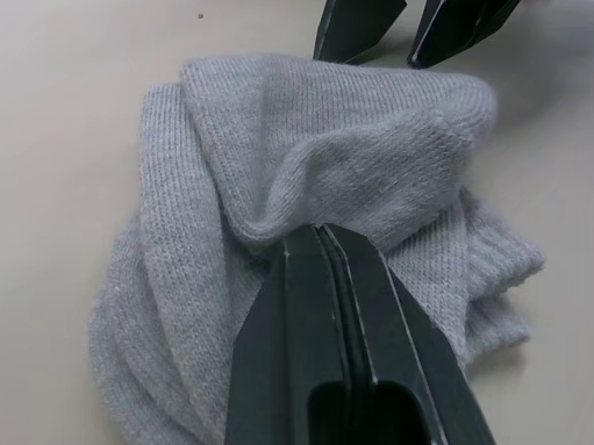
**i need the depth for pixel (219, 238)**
That's 8.9 centimetres.

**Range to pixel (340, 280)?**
That's 7.2 centimetres.

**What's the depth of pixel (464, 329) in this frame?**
Depth: 9.5 centimetres.

